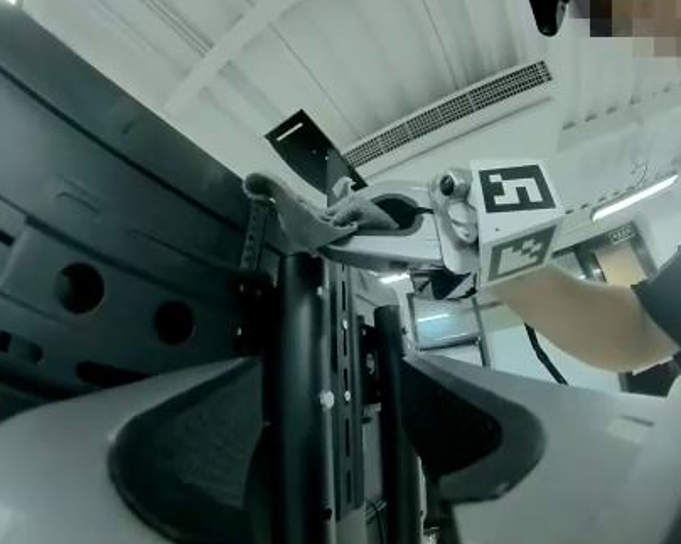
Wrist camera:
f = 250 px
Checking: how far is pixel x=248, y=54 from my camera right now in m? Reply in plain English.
1.063 meters.
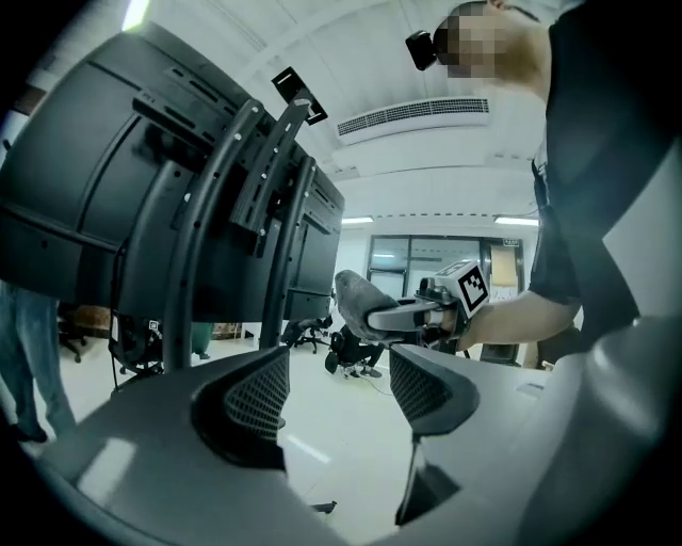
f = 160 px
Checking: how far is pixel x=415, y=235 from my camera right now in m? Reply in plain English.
3.630 meters.
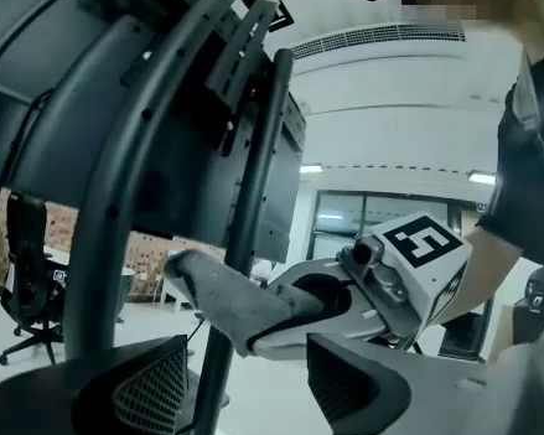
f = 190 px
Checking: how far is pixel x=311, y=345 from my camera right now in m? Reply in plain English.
0.074 meters.
